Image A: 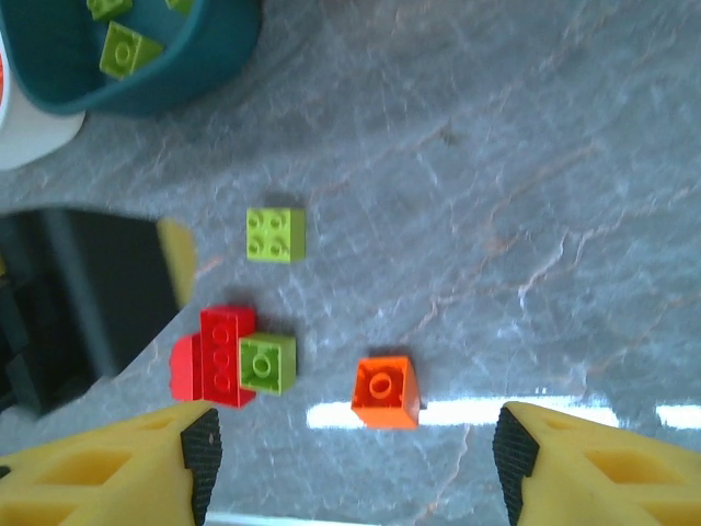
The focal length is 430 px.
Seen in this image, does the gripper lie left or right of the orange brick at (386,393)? left
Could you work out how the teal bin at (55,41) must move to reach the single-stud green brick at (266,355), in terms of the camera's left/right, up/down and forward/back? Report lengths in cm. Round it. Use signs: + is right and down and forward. +15, +21, -2
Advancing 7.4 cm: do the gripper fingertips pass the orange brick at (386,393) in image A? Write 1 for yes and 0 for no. 0
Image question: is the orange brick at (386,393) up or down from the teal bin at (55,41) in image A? down
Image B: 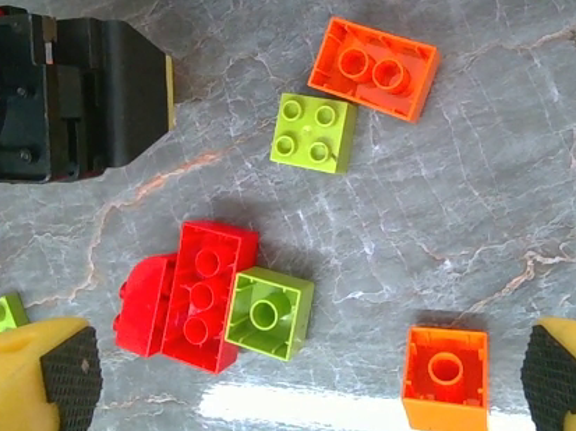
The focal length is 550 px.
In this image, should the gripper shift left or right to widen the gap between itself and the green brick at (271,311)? right
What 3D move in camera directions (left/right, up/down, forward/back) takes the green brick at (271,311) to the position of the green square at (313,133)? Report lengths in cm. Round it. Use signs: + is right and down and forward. +2, -8, -1
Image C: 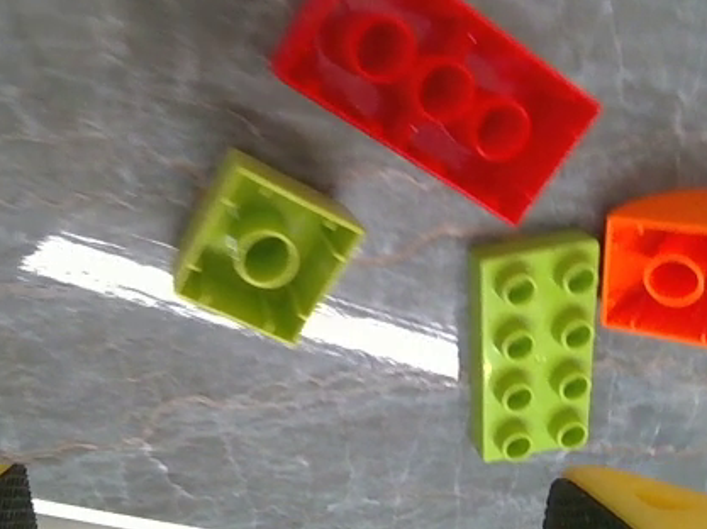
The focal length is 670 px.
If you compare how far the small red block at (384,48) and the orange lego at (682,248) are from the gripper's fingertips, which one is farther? orange lego
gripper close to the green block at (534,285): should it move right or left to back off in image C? left
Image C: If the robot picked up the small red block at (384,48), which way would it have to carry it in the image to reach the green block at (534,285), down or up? down
